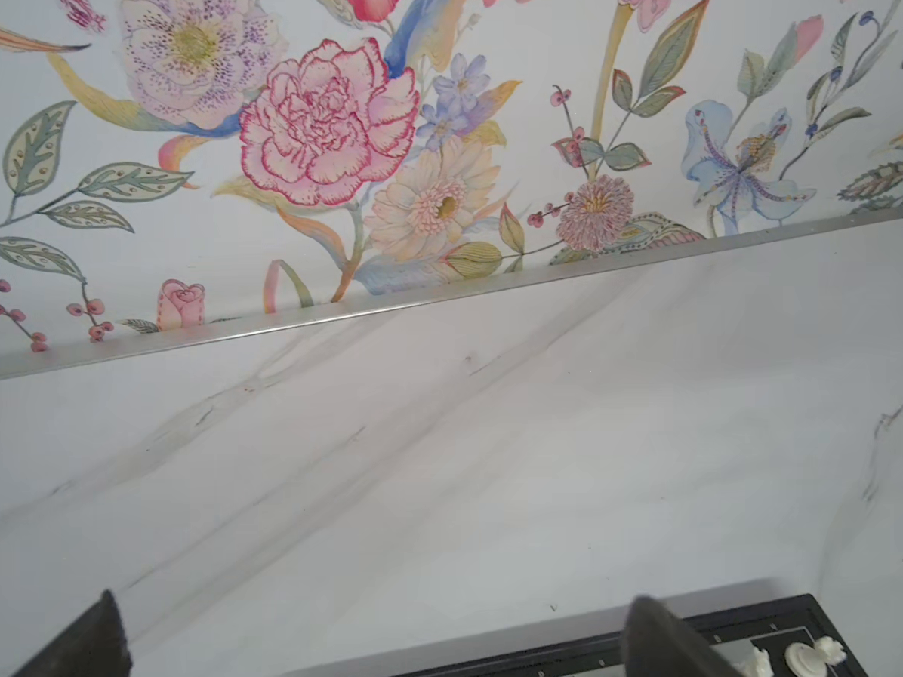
- the white pawn located at (x=808, y=659) lateral offset from the fingertips: Right: 24.3 centimetres.
- gripper advance to level with the white pawn located at (x=808, y=659): 11.4 centimetres.
- the white pawn located at (x=808, y=659) vert. offset from the gripper's centerline, wrist cam: Down: 18.8 centimetres.
